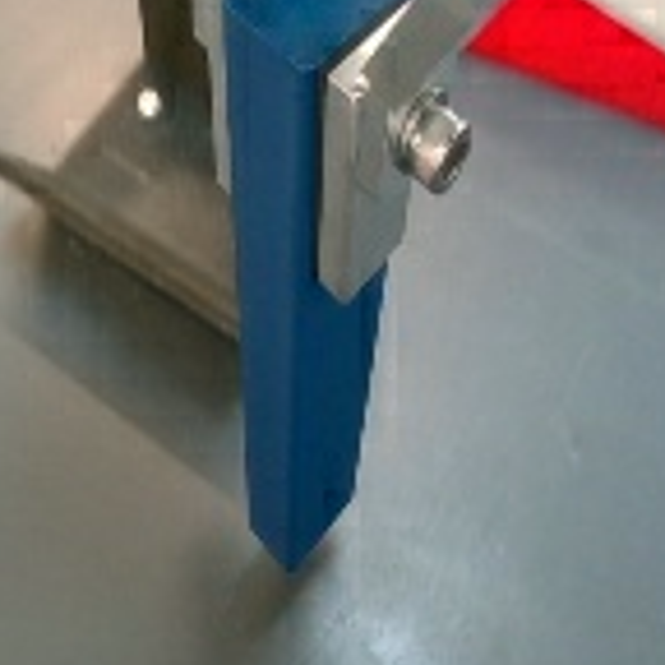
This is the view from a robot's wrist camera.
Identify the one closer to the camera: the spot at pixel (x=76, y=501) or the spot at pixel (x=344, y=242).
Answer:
the spot at pixel (x=344, y=242)
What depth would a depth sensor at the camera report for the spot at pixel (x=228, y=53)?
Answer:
roughly 13.0 centimetres
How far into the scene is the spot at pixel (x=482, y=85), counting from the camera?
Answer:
roughly 37.4 centimetres
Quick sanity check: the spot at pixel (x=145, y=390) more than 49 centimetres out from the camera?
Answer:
no
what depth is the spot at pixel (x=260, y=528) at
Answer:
roughly 23.2 centimetres
